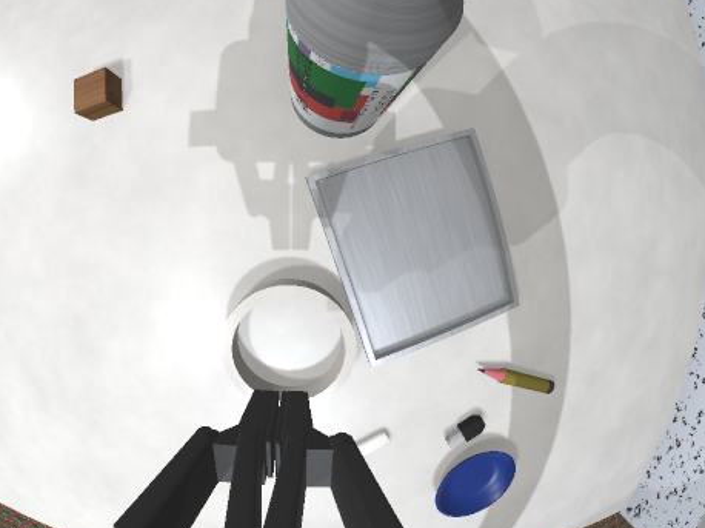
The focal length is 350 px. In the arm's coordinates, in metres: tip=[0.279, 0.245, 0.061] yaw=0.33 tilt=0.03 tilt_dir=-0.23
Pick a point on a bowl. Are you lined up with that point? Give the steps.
Bowl: pixel (474, 484)
Where the gripper would land: (287, 332)
Gap right in the picture ≈ 0.184 m
Gap up in the picture ≈ -0.167 m
Picture right, in the arm's axes = (cos(yaw), sin(yaw)) = (cos(0.33), sin(0.33)) = (0.946, 0.324)
Picture up, in the arm's axes = (-sin(yaw), cos(yaw)) = (-0.324, 0.946)
Move = gap right × picture right + gap up × picture up = 0.184 × (0.946, 0.324) + (-0.167) × (-0.324, 0.946) = (0.228, -0.098) m
Goal = tip + move = (0.279, 0.245) + (0.228, -0.098) = (0.507, 0.147) m
Length of the move = √(0.228² + (-0.098)²) = 0.248 m
Lined up (within 0.02 m)? 0.248 ≥ 0.02, so no
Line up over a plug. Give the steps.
Plug: pixel (465, 430)
Where the gripper would land: (287, 332)
Gap right in the picture ≈ 0.150 m
Gap up in the picture ≈ -0.087 m
Picture right, in the arm's axes = (cos(yaw), sin(yaw)) = (cos(0.33), sin(0.33)) = (0.946, 0.324)
Picture up, in the arm's axes = (-sin(yaw), cos(yaw)) = (-0.324, 0.946)
Move = gap right × picture right + gap up × picture up = 0.150 × (0.946, 0.324) + (-0.087) × (-0.324, 0.946) = (0.170, -0.034) m
Goal = tip + move = (0.279, 0.245) + (0.170, -0.034) = (0.449, 0.211) m
Length of the move = √(0.170² + (-0.034)²) = 0.173 m
Lined up to begin with (within 0.02 m)? 0.173 ≥ 0.02, so no
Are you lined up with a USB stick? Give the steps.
USB stick: pixel (373, 444)
Where the gripper would land: (287, 332)
Gap right in the picture ≈ 0.071 m
Gap up in the picture ≈ -0.096 m
Picture right, in the arm's axes = (cos(yaw), sin(yaw)) = (cos(0.33), sin(0.33)) = (0.946, 0.324)
Picture up, in the arm's axes = (-sin(yaw), cos(yaw)) = (-0.324, 0.946)
Move = gap right × picture right + gap up × picture up = 0.071 × (0.946, 0.324) + (-0.096) × (-0.324, 0.946) = (0.098, -0.068) m
Goal = tip + move = (0.279, 0.245) + (0.098, -0.068) = (0.377, 0.177) m
Length of the move = √(0.098² + (-0.068)²) = 0.119 m
Lined up (within 0.02 m)? 0.119 ≥ 0.02, so no
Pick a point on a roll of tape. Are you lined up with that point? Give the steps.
Roll of tape: pixel (314, 387)
Where the gripper would land: (287, 332)
Gap right in the picture ≈ 0.021 m
Gap up in the picture ≈ -0.039 m
Picture right, in the arm's axes = (cos(yaw), sin(yaw)) = (cos(0.33), sin(0.33)) = (0.946, 0.324)
Picture up, in the arm's axes = (-sin(yaw), cos(yaw)) = (-0.324, 0.946)
Move = gap right × picture right + gap up × picture up = 0.021 × (0.946, 0.324) + (-0.039) × (-0.324, 0.946) = (0.033, -0.030) m
Goal = tip + move = (0.279, 0.245) + (0.033, -0.030) = (0.312, 0.215) m
Length of the move = √(0.033² + (-0.030)²) = 0.045 m
Lined up (within 0.02 m)? 0.045 ≥ 0.02, so no
